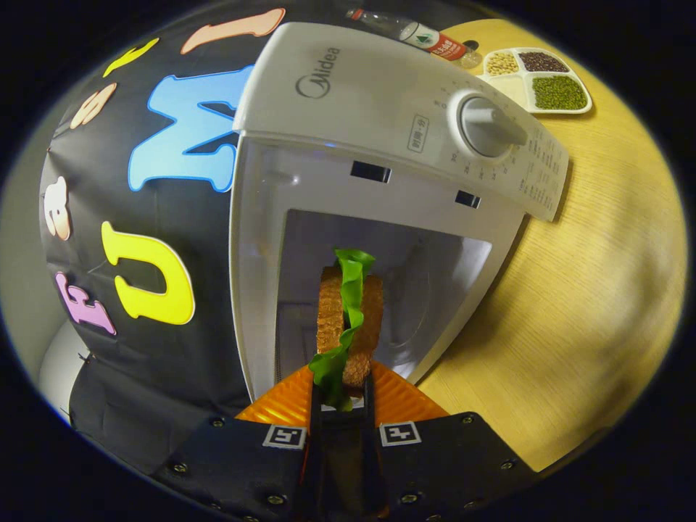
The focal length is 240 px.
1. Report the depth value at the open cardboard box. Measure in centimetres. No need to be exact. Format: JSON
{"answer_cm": null}
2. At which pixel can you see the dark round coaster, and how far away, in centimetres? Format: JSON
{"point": null, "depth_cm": null}
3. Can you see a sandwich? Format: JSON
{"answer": true}
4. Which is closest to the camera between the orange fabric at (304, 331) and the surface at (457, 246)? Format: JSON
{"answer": null}
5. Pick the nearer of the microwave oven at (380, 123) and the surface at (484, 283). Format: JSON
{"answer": "microwave oven at (380, 123)"}
